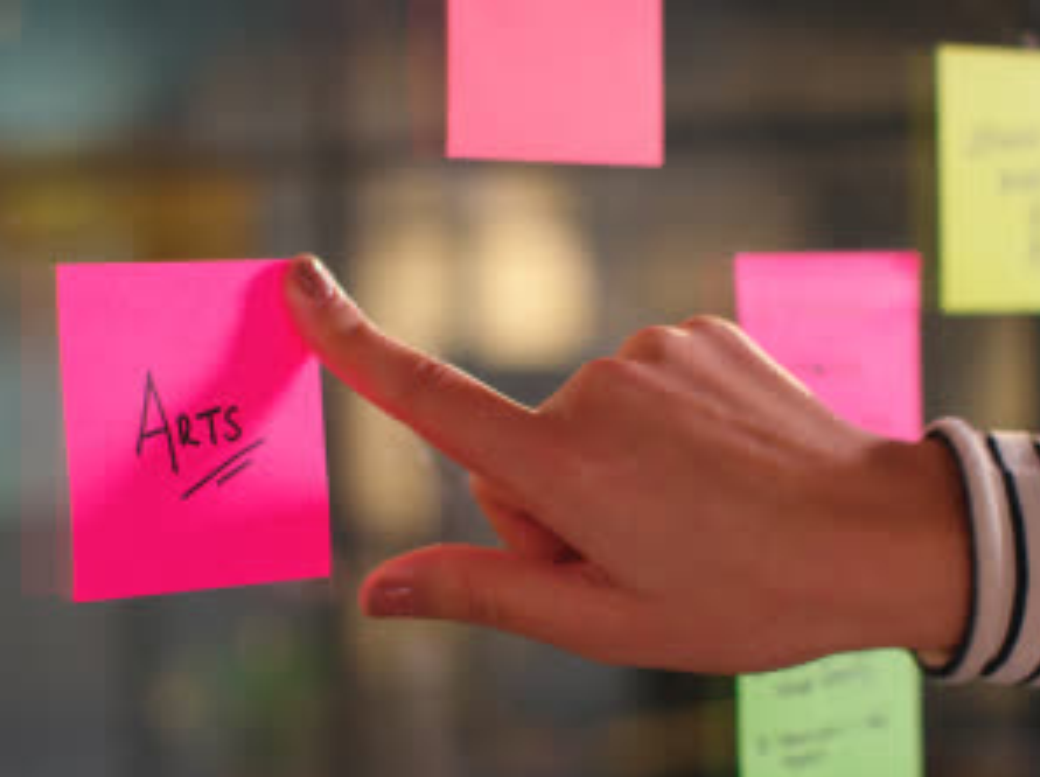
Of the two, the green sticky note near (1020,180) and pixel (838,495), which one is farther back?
the green sticky note near (1020,180)

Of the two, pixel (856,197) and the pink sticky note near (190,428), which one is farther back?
pixel (856,197)

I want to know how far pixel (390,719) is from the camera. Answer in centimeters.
approx. 43.0 centimeters

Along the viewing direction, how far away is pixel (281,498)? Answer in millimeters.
approx. 379 millimeters

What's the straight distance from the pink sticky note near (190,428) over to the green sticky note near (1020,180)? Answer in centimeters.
approx. 26.0 centimeters

